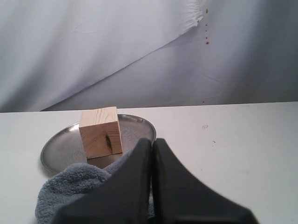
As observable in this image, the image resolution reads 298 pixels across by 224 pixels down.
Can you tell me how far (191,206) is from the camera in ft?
0.189

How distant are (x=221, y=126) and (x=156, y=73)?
339mm

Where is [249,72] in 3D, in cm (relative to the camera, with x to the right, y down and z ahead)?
(36.3, -10.8, 82.8)

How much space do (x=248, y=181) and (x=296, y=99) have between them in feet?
2.045

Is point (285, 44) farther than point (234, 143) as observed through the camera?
Yes

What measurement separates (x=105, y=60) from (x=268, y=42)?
558mm

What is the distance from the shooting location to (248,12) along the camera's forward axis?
74.2cm

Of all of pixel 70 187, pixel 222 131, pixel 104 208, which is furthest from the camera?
pixel 222 131

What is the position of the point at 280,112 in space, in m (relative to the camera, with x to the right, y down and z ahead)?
(0.353, 0.026, 0.617)

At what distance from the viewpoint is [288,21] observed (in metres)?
0.748

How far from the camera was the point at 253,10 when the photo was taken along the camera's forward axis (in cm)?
74.0

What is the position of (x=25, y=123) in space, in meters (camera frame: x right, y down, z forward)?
(-0.375, 0.061, 0.706)

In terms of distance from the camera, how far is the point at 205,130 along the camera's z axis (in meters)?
0.569

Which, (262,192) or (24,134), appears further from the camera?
(24,134)

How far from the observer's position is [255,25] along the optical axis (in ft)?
2.488

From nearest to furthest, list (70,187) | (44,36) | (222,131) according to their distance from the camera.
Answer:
(70,187) < (222,131) < (44,36)

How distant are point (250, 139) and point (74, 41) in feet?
2.035

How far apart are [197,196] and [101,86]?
32.22 inches

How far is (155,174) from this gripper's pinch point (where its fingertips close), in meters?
0.025

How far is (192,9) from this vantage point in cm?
74.2

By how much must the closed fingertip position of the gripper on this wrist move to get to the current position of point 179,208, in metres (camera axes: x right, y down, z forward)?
(0.006, -0.008, -0.064)

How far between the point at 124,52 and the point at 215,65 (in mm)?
326

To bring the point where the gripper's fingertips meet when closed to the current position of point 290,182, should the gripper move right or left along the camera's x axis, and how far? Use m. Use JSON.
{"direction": "right", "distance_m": 0.237}

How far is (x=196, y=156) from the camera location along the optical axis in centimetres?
47.6

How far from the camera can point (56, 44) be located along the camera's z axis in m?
0.788

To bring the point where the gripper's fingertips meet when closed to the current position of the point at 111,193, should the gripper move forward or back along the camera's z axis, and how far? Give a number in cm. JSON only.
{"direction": "back", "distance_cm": 5.4}

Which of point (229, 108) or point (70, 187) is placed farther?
point (229, 108)
